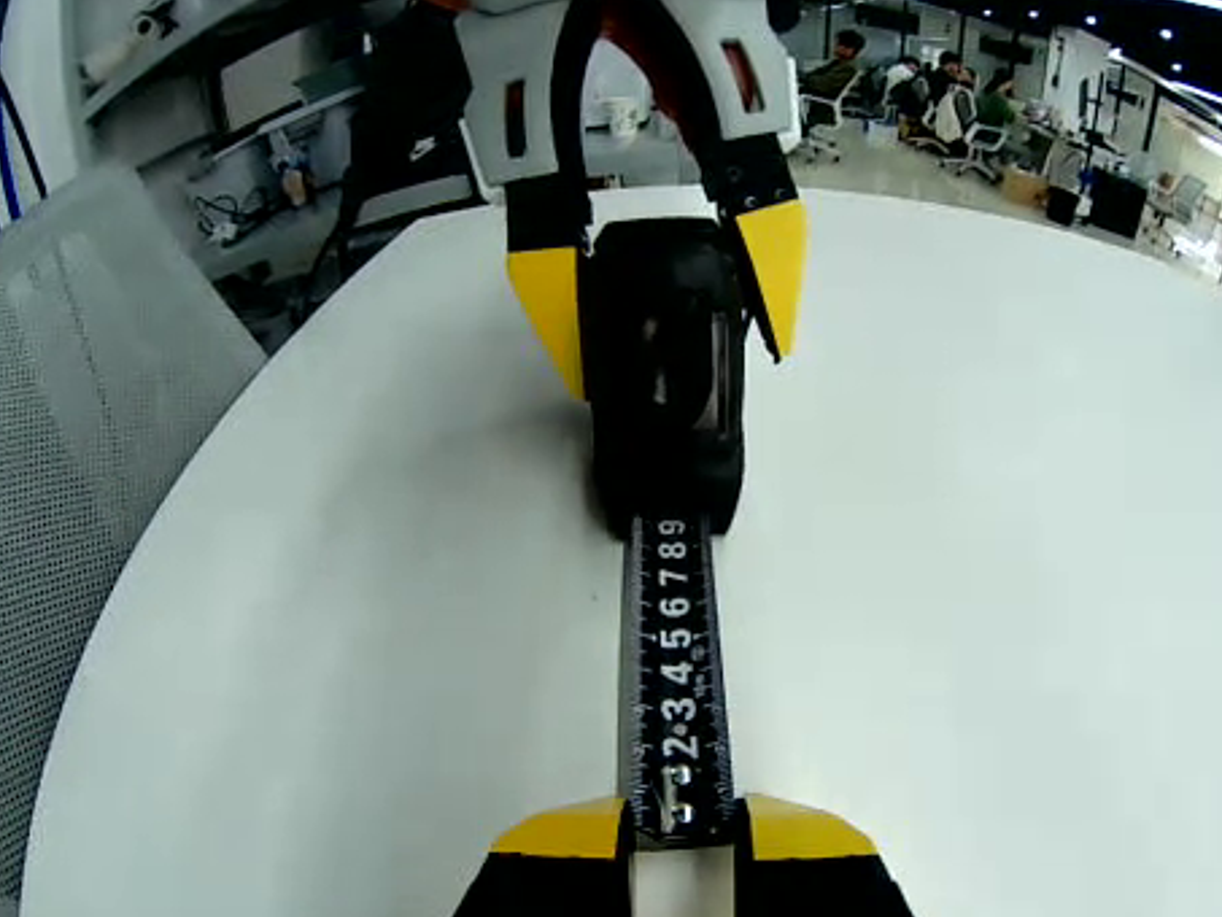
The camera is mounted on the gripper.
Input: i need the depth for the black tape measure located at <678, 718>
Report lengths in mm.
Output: 126
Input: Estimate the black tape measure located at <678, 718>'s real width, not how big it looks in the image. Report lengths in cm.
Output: 2.3
